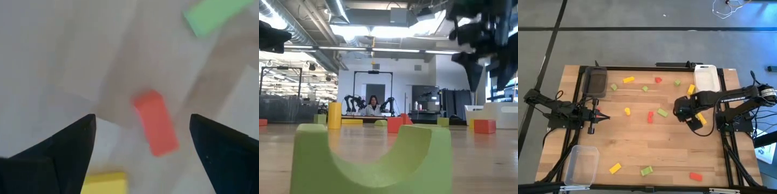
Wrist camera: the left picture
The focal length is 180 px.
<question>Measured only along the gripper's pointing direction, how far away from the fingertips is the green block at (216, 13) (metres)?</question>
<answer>0.094m.</answer>
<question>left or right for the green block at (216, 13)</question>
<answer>Right.</answer>
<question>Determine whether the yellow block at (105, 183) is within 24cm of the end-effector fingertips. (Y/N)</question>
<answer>Y.</answer>
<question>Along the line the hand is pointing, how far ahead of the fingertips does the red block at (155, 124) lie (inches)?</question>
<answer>2.3in.</answer>
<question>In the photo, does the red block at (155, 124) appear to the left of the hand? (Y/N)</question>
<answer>N.</answer>
